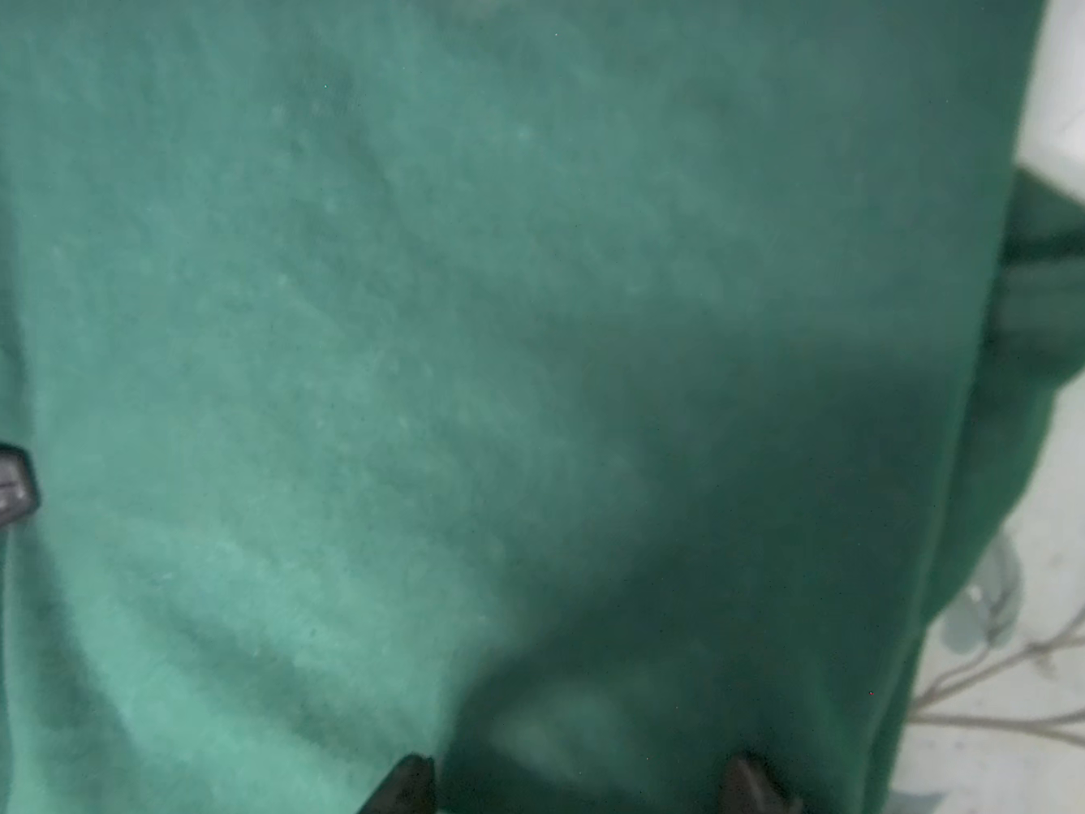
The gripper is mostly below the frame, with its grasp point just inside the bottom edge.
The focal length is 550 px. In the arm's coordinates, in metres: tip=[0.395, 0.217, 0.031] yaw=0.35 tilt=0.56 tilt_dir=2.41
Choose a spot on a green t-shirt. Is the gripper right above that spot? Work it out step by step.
Green t-shirt: pixel (518, 350)
Going straight down, the gripper lands at: (579, 778)
Gap right in the image ~ -0.007 m
Gap up in the image ~ 0.069 m
Image right, in the arm's axes = (cos(yaw), sin(yaw)) = (cos(0.35), sin(0.35)) = (0.939, 0.343)
Image up, in the arm's axes = (-sin(yaw), cos(yaw)) = (-0.343, 0.939)
Move = gap right * image right + gap up * image up = -0.007 * (0.939, 0.343) + 0.069 * (-0.343, 0.939) = (-0.030, 0.062) m
New position = tip + move = (0.395, 0.217) + (-0.030, 0.062) = (0.365, 0.279) m
Distance to move = sqrt((-0.030)**2 + 0.062**2) = 0.069 m
Lined up (within 0.02 m)? 0.069 >= 0.02, so no
